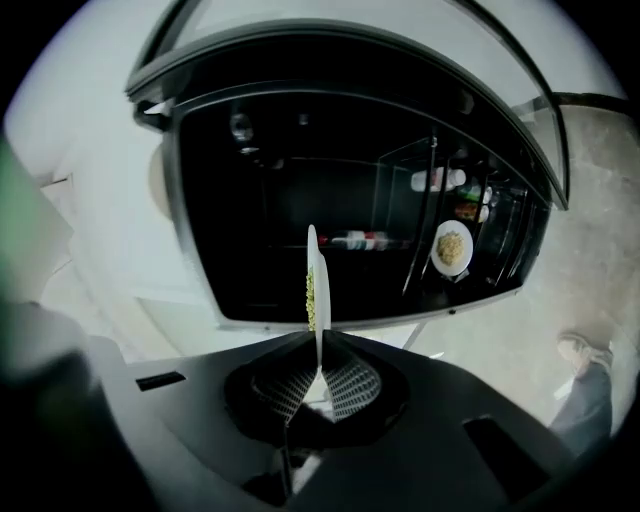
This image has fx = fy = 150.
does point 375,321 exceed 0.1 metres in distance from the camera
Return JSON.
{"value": true}
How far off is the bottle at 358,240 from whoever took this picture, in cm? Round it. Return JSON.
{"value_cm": 45}
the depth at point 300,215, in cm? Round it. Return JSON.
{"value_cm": 46}
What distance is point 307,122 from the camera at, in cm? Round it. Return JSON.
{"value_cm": 18}
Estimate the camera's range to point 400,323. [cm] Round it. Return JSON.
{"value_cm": 26}
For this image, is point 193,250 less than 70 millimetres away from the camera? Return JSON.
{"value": false}
